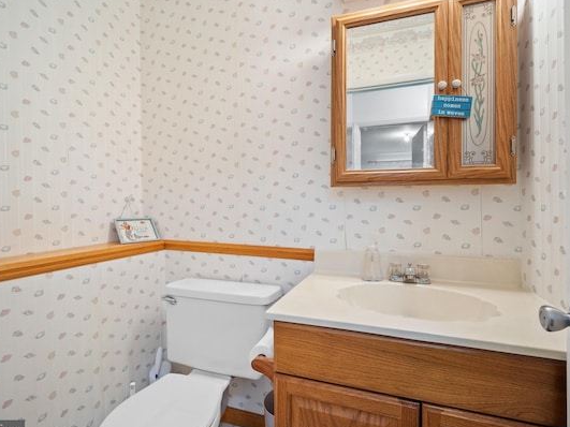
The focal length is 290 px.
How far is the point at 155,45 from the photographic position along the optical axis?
1.70 meters

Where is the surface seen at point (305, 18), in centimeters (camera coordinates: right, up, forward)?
(10, 91, 135)

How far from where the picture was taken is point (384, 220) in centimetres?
124

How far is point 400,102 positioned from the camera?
1135mm

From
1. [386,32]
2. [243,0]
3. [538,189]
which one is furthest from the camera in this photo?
[243,0]

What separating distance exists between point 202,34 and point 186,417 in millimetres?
1781

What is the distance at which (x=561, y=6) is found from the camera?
779 millimetres

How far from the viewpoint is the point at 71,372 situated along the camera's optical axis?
1243mm

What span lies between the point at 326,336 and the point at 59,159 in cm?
138

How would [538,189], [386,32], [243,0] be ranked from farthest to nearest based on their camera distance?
1. [243,0]
2. [386,32]
3. [538,189]

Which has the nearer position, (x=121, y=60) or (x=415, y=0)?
(x=415, y=0)

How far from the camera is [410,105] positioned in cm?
112

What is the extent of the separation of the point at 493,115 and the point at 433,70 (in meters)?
0.27

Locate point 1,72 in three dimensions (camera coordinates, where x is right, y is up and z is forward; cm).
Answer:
(-107, 53, 114)

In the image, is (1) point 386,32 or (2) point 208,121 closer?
(1) point 386,32

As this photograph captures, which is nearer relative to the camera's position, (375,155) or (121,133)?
(375,155)

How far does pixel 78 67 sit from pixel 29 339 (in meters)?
1.21

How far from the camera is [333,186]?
3.98ft

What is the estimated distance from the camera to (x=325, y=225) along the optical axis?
4.39 ft

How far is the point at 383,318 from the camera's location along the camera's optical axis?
2.64 feet

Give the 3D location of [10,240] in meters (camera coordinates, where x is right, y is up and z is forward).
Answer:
(-1.07, -0.11, 1.16)

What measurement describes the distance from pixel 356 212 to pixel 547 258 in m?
0.66

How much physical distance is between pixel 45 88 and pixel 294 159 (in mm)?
1117
